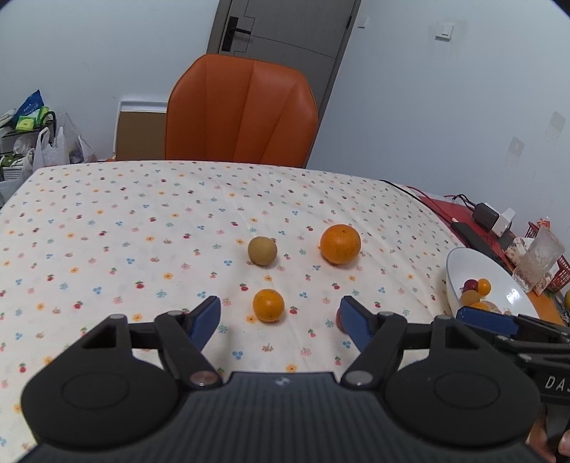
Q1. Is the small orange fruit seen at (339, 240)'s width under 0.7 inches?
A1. No

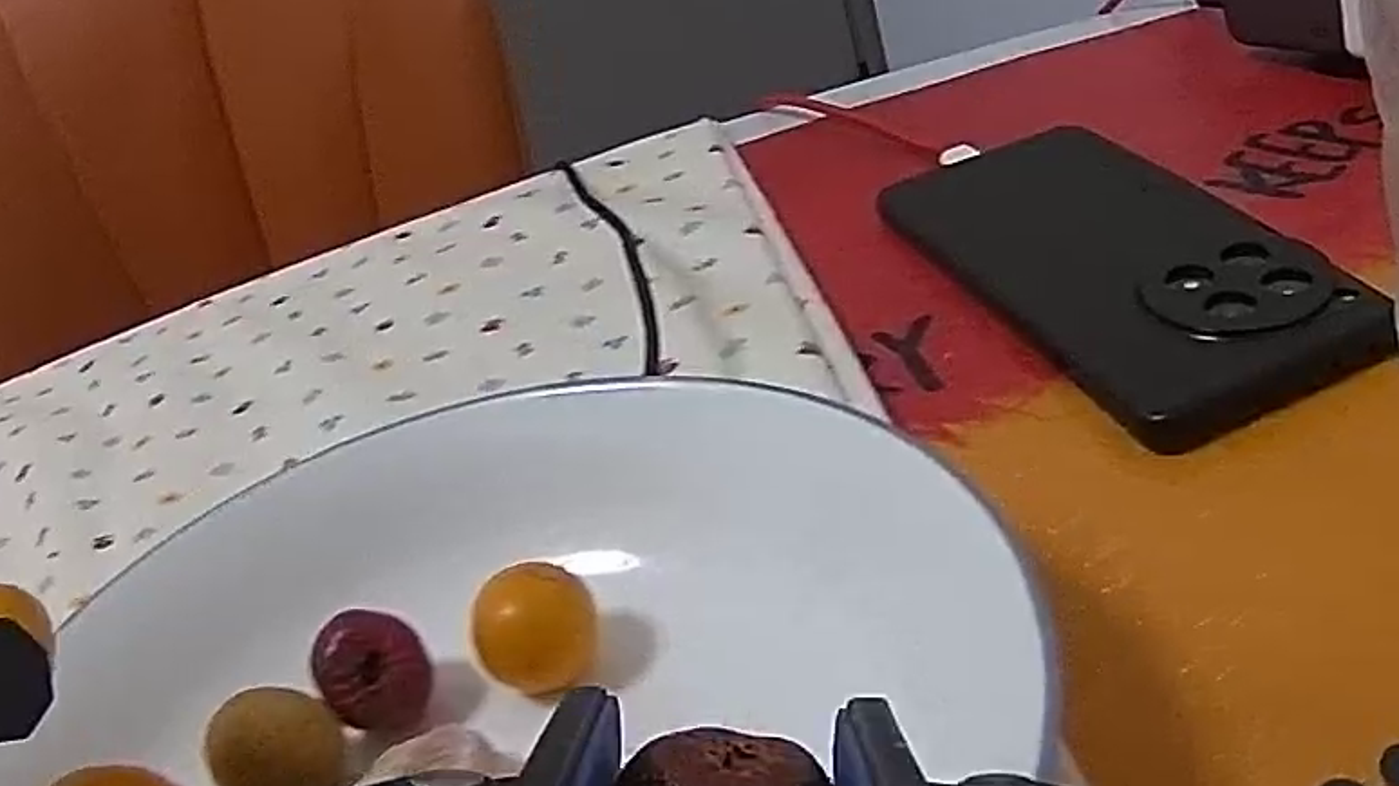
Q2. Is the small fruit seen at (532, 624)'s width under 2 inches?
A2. Yes

